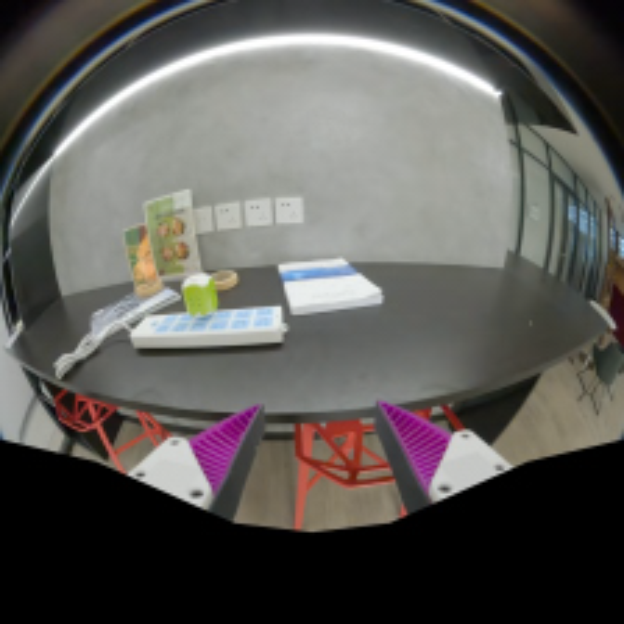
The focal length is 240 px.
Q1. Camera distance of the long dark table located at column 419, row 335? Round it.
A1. about 44cm

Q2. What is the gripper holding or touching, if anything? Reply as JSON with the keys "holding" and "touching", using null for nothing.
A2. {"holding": null, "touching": null}

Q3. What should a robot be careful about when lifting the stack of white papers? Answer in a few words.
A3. Keep the sheets level and together.

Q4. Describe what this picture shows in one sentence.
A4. A two-jawed gripper faces a dark table against a grey wall, with a white power strip, a small green and white object, a stack of papers, a roll of tape and two picture cards on it.

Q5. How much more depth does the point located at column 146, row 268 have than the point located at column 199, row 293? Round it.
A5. about 19cm

